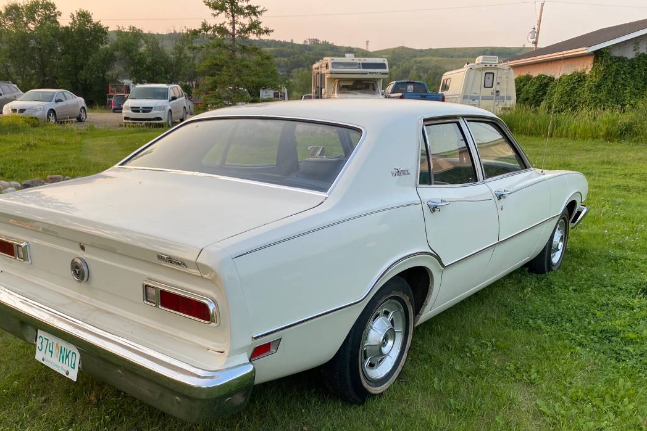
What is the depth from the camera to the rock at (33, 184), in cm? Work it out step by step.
Opposite edges: (21, 184), (44, 181)
Actual size parallel to the image plane ≈ 32.3 cm
Size in pixels = sqrt((44 - 21)^2 + (184 - 181)^2) = 23 px
Focal length ≈ 550 px
Depth = focal length * actual size / size in pixels = 550 * 32.3 / 23 = 772.4 cm
